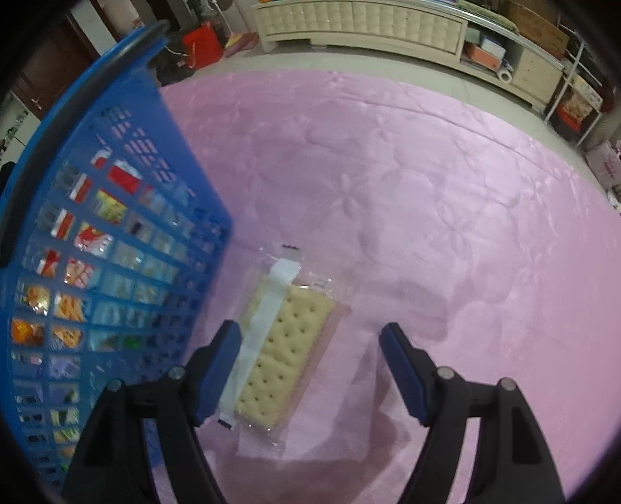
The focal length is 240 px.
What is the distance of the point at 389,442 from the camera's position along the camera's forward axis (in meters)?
0.102

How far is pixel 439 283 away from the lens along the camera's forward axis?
4.91 inches

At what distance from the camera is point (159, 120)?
0.216ft

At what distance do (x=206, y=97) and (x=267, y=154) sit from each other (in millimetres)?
163

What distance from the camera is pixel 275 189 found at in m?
0.158

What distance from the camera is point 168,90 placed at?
0.257 meters

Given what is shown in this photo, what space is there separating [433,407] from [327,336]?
2.87 inches

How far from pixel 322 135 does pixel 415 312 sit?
145 mm

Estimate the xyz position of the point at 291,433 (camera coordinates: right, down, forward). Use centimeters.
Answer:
(-1.2, 9.9, 11.2)

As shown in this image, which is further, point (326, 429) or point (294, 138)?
point (294, 138)

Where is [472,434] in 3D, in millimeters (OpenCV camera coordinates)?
(100, 107, 92)

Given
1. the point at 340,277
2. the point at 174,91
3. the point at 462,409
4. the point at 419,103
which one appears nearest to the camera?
the point at 462,409

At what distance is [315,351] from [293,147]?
14.7 cm

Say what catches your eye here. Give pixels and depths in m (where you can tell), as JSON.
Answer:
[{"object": "basket wall", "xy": [117, 252]}, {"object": "pink embossed tablecloth", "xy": [446, 202], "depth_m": 0.138}, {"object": "clear-wrapped cracker pack", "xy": [287, 341]}]

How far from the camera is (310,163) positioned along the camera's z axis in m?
0.161

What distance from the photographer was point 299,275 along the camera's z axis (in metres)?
0.138

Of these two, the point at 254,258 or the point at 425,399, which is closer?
the point at 425,399

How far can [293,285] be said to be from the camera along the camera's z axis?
5.17 inches
